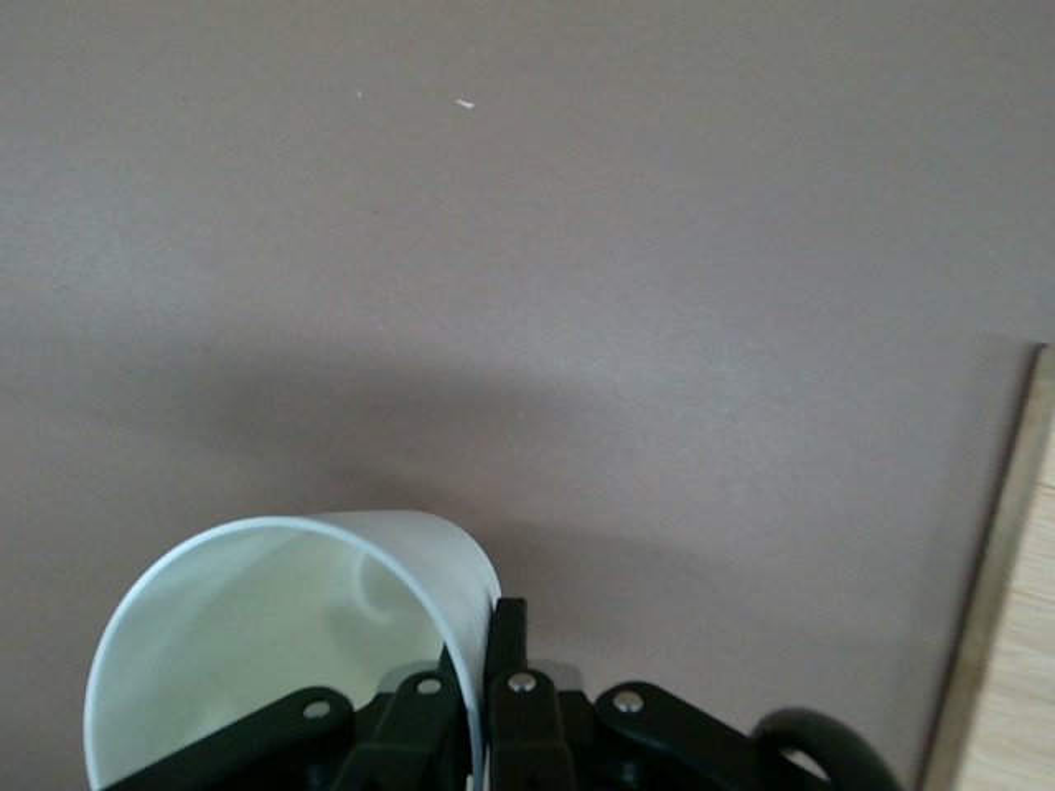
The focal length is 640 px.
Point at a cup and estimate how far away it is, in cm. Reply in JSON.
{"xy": [266, 608], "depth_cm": 16.0}
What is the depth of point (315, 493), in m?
0.231
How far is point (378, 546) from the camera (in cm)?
11.9
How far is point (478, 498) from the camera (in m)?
0.230
